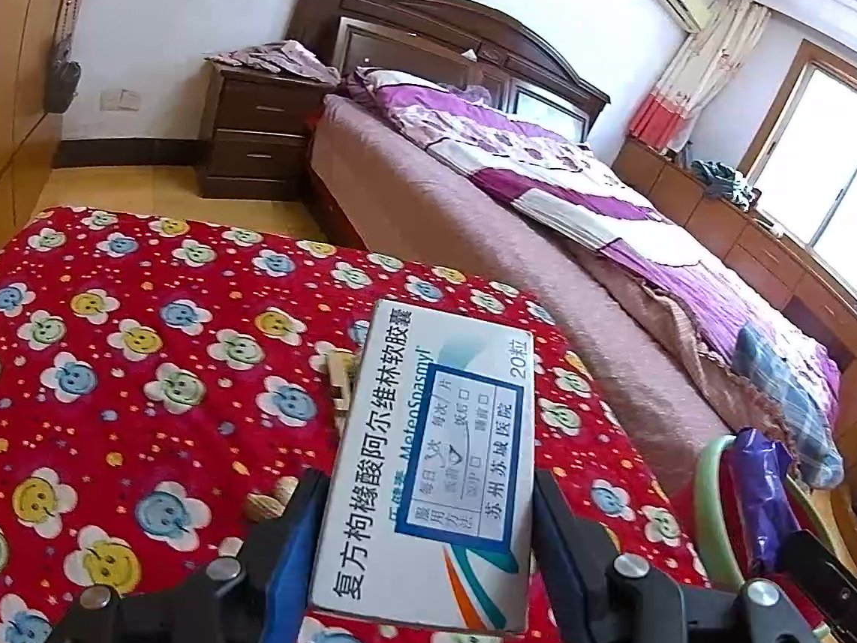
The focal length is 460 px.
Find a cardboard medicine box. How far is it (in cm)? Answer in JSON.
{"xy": [424, 540], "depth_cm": 9.7}
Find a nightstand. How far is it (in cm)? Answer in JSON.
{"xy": [257, 113], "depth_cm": 142.8}
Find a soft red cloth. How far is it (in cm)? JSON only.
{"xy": [103, 388], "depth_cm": 22.6}
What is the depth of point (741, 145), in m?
2.628
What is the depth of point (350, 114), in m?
1.455
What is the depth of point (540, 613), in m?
0.228
